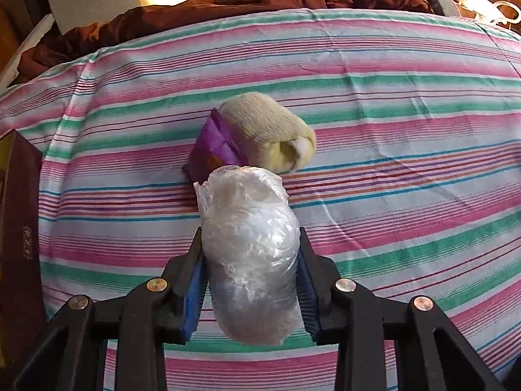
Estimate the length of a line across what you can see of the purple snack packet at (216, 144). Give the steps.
Real span ≈ 4.0 cm
Opposite edges: (187, 160), (233, 135)
Span in pixels = √((233 − 187)² + (160 − 135)²) = 52 px
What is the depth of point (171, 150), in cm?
24.1
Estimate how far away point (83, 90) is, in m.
0.322
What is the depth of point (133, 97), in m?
0.286
